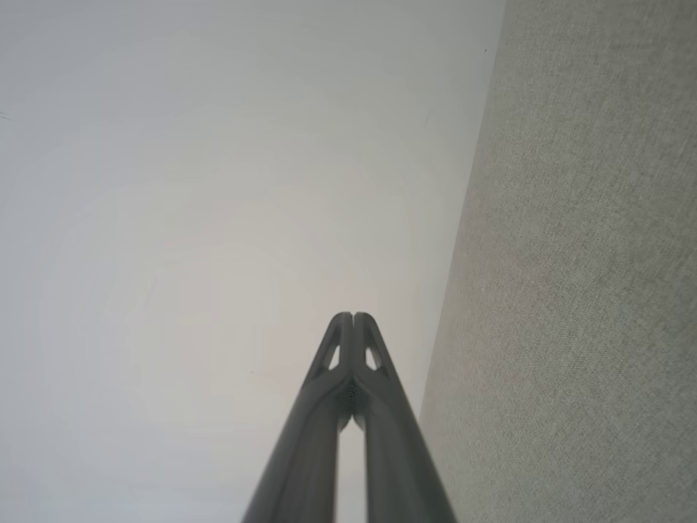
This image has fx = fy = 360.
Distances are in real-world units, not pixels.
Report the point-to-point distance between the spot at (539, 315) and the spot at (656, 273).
The distance is about 8.5 cm.
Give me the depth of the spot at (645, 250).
15.1 cm, roughly.
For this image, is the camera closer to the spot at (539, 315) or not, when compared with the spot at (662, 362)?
No
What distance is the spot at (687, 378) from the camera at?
Somewhere near 12.9 cm.
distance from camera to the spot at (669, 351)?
Around 13.8 cm.
